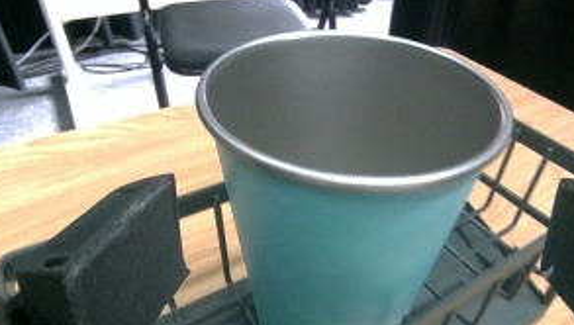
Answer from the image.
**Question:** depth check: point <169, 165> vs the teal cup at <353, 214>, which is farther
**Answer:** Point <169, 165>.

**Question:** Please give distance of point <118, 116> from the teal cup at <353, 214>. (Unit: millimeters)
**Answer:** Approx. 1558 mm.

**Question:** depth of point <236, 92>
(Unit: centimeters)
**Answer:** Approx. 14.2 cm.

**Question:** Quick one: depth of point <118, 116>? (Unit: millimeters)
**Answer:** Approx. 1527 mm.

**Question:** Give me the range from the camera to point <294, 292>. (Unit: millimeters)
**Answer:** Approx. 125 mm.

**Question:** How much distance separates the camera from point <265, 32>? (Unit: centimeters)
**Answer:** Approx. 103.5 cm.

